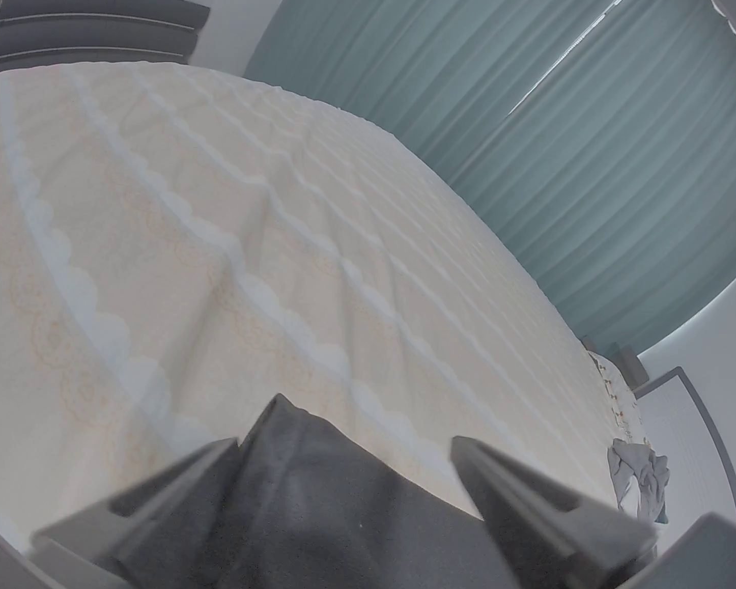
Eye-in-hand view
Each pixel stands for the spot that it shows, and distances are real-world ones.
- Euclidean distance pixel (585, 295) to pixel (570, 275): 6.6 in
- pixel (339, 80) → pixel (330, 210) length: 65.1 in
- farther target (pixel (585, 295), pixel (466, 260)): pixel (585, 295)
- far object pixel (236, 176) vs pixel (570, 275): pixel (570, 275)
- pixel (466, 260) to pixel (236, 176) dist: 15.1 in
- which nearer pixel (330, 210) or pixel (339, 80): pixel (330, 210)
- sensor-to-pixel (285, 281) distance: 6.0 in
